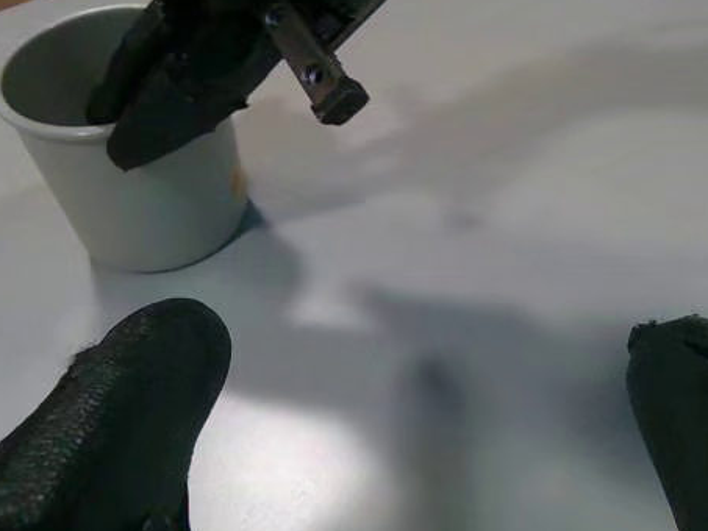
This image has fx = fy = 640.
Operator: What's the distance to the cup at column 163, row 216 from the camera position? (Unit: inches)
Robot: 9.9 inches.
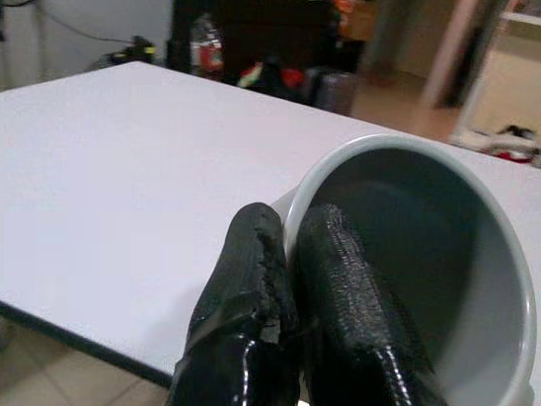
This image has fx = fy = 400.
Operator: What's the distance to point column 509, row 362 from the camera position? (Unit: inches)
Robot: 3.7 inches.
